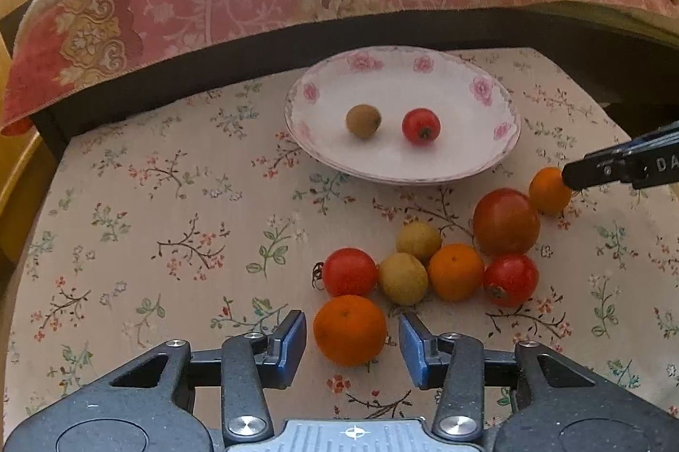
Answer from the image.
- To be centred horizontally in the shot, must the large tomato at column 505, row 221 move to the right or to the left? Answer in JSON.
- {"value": "left"}
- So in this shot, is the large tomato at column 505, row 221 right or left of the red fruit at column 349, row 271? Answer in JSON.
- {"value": "right"}
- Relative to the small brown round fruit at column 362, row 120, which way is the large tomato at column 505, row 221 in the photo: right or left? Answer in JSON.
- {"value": "right"}
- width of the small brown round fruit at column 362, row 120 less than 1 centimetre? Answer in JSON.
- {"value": false}
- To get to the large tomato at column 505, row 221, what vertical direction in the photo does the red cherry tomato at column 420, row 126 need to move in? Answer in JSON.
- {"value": "down"}
